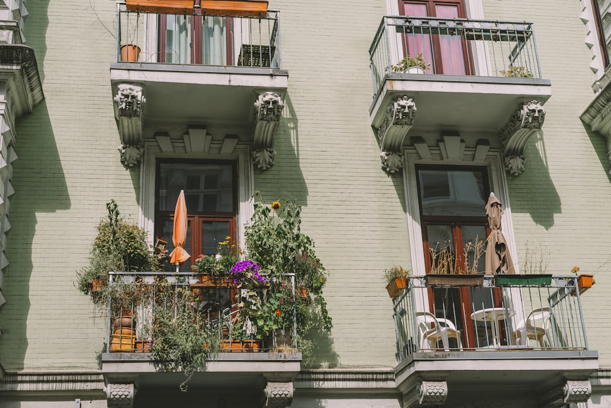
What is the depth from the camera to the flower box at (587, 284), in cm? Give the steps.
Opposite edges: (581, 273), (581, 295)
Physical size across the view ≈ 30.2 cm
Size in the image = 295 - 273 = 22 px
Focal length ≈ 880 px
Depth = focal length × physical size / size in the image = 880 × 30.2 / 22 = 1208.0 cm
